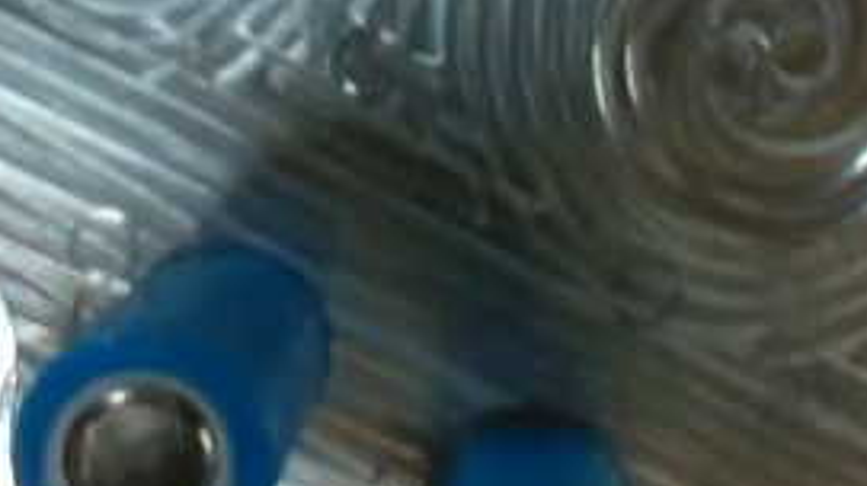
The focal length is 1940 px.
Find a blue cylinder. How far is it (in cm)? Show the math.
Position in the image: (158, 430)
Endpoints: (62, 355), (283, 465)
Size in pixels = √((283 - 62)² + (465 - 355)²) = 247 px
Actual size ≈ 1.7 cm
Depth = focal length × actual size / size in pixels = 1940 × 1.7 / 247 = 13.4 cm
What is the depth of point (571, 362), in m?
0.174
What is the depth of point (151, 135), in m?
0.172
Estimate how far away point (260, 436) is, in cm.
13.1
